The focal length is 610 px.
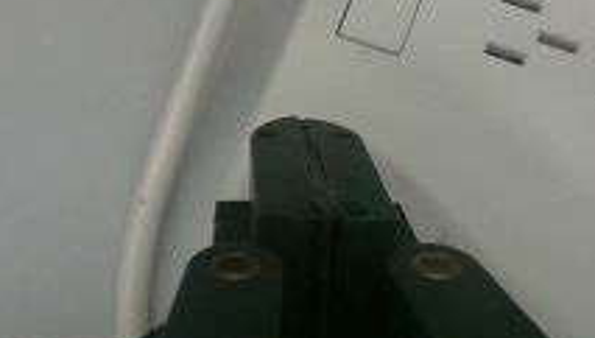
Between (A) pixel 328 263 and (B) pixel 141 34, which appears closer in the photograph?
(A) pixel 328 263

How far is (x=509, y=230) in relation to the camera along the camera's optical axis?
0.12 m

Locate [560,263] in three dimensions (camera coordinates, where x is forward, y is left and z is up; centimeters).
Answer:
(11.6, -4.8, -1.7)

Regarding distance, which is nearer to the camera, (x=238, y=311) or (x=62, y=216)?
(x=238, y=311)

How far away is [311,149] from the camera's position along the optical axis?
0.304 feet

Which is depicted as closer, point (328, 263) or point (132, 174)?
point (328, 263)

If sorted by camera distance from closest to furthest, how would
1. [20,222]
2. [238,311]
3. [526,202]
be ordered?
[238,311] < [526,202] < [20,222]

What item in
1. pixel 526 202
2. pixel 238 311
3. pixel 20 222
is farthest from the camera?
pixel 20 222

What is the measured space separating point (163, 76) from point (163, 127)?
0.02m

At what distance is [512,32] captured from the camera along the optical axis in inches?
5.01

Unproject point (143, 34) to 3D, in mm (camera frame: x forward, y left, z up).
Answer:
(154, 40, 35)

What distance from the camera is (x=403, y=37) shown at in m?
0.13

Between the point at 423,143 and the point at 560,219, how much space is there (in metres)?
0.03

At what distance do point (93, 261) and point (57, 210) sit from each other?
0.051ft

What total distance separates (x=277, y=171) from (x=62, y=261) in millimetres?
78

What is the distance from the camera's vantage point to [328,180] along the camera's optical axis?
0.08 meters

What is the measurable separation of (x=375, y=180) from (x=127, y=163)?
0.08m

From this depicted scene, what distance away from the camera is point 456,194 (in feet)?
0.39

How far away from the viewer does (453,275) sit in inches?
2.85

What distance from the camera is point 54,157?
0.14 m

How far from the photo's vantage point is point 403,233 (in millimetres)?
83

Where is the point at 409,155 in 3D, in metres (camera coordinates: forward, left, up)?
(0.121, -0.021, 0.003)
